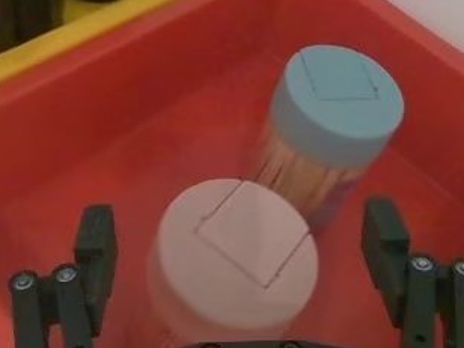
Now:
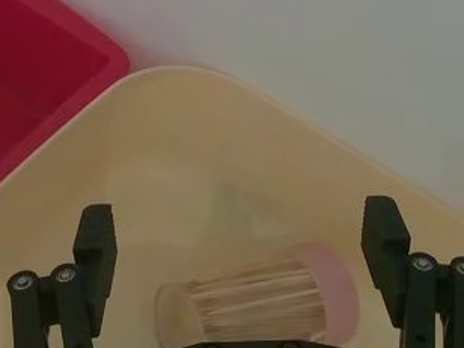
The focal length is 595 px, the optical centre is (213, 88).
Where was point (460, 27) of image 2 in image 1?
out of view
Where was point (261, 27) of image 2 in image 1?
out of view
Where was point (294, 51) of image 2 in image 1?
out of view
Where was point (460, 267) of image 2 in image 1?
on the gripper
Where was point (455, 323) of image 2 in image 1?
on the gripper
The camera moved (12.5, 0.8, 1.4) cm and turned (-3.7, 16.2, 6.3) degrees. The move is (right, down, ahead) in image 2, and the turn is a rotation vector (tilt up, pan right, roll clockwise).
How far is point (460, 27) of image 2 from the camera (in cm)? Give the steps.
Same point in image 1: out of view, so can't triangulate
Depth ≈ 22.0 cm
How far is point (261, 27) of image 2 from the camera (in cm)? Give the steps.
Same point in image 1: out of view, so can't triangulate
Depth ≈ 26.6 cm
